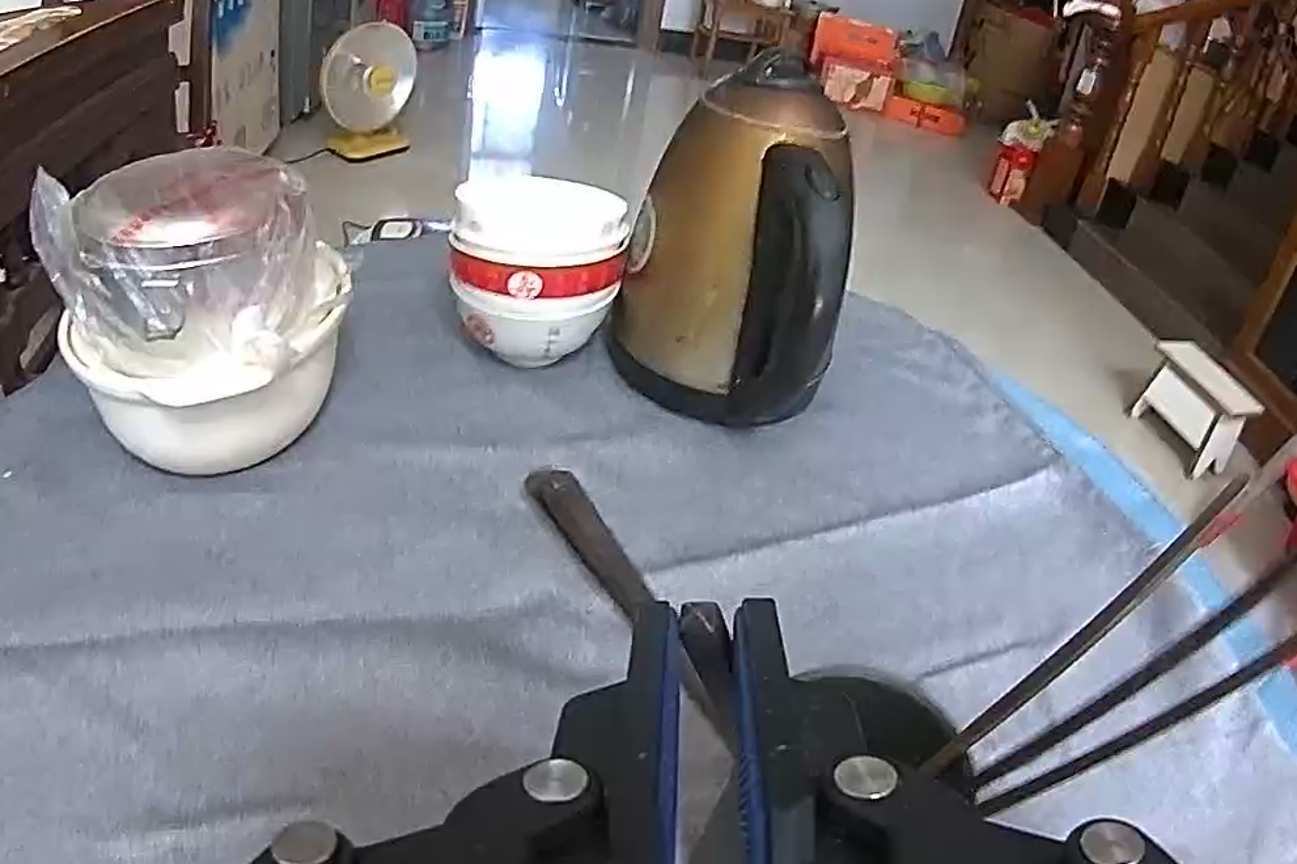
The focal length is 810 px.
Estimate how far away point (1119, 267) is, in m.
2.61
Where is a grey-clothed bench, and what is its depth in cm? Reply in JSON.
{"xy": [172, 634], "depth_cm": 31.9}
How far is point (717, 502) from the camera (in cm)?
47.4
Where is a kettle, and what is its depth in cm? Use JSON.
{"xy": [741, 253], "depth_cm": 47.1}
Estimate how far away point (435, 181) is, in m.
2.29
